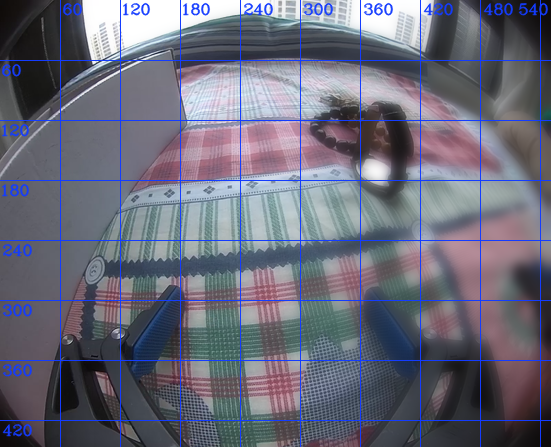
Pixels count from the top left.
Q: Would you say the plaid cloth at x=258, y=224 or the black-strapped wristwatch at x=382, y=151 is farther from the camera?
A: black-strapped wristwatch
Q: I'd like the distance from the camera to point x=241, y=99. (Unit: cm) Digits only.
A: 25.7
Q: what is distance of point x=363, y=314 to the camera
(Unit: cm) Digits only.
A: 10.2
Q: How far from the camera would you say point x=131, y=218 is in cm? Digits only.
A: 13.6
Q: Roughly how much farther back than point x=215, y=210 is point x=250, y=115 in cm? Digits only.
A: 8.1
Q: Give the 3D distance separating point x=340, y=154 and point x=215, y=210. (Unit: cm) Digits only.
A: 12.1
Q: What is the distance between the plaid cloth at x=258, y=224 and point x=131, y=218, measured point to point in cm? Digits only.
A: 9.9
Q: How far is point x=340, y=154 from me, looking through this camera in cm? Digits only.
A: 18.0
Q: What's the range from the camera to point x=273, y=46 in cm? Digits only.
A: 37.2
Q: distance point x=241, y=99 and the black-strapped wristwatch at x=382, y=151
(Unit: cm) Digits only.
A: 19.8
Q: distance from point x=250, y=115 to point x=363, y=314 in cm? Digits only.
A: 23.0
